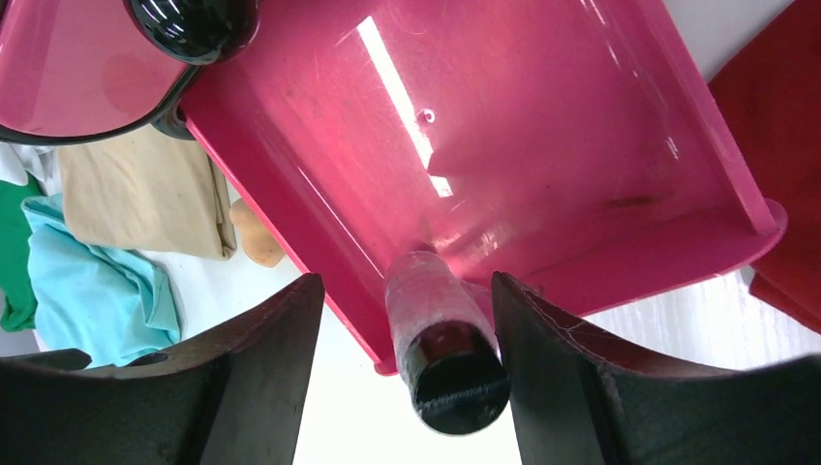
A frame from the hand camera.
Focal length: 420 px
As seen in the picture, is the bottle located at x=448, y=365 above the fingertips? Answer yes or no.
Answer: No.
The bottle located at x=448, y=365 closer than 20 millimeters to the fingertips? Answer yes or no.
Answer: No.
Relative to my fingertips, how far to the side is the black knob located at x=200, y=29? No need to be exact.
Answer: Left: 5 centimeters.
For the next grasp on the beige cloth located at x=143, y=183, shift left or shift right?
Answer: Left.
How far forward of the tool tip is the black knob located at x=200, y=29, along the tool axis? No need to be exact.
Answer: About 2 centimeters.
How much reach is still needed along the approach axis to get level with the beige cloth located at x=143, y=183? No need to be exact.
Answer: About 18 centimeters.
